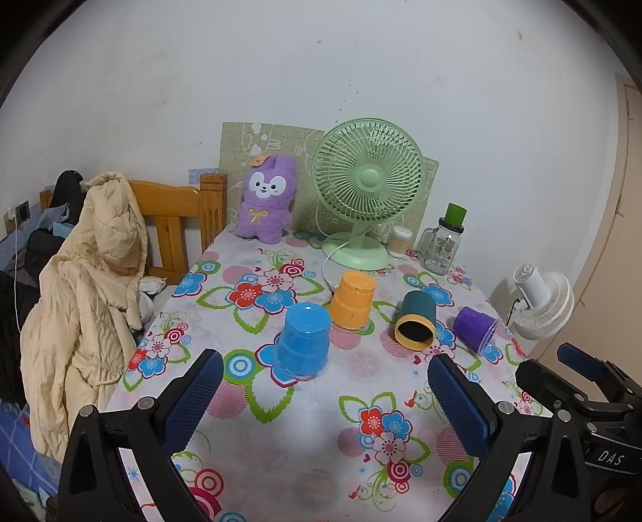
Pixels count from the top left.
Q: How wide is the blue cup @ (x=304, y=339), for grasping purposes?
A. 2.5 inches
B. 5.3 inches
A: A
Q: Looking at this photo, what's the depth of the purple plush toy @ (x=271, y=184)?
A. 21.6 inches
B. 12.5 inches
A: A
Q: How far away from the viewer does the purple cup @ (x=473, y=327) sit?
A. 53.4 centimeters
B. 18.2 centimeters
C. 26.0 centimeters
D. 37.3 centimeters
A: D
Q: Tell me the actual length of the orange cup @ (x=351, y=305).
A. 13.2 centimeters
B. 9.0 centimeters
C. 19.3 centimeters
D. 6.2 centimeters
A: B
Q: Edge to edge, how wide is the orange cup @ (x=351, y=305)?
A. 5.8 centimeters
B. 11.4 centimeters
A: A
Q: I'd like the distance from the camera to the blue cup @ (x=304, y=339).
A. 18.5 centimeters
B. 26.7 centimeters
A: B
